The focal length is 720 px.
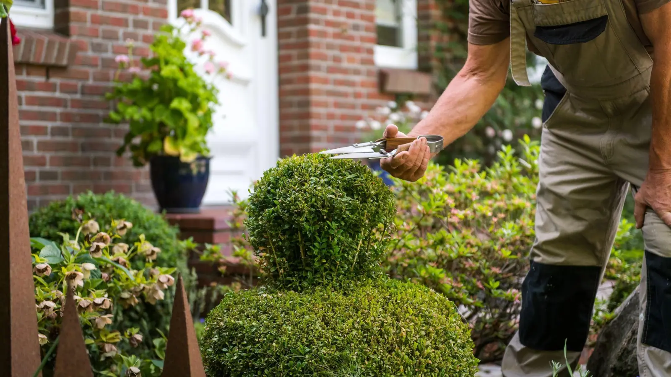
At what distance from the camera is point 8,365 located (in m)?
1.89

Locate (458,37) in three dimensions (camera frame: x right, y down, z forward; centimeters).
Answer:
(124, -153, 732)

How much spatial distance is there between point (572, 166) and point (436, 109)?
0.56m

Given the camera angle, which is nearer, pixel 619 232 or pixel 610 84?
pixel 610 84

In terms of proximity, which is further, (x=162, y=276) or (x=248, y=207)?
(x=162, y=276)

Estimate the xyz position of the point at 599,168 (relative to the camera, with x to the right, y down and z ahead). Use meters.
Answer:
(0.94, -0.07, 2.59)

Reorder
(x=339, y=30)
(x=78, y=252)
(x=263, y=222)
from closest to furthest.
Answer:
(x=263, y=222) < (x=78, y=252) < (x=339, y=30)

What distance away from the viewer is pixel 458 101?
8.47 ft

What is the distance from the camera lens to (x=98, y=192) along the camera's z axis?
4809mm

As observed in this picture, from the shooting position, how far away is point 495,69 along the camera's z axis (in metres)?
2.66

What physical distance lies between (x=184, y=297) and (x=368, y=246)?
64cm

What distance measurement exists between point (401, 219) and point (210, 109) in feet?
5.95

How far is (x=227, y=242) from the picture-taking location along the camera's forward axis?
4.52 meters

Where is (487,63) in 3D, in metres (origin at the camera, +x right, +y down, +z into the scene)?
(0.56, -0.46, 2.65)

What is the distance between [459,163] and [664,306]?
5.74 feet

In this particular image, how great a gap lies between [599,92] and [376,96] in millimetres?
4180

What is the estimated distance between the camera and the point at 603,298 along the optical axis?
3516 millimetres

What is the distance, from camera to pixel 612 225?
270cm

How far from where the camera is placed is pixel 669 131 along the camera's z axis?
2230mm

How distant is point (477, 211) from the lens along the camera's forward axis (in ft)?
11.5

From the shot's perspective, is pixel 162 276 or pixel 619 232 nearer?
pixel 162 276

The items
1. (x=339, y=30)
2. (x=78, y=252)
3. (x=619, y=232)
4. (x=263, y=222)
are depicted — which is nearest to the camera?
(x=263, y=222)

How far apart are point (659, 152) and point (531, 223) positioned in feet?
4.04
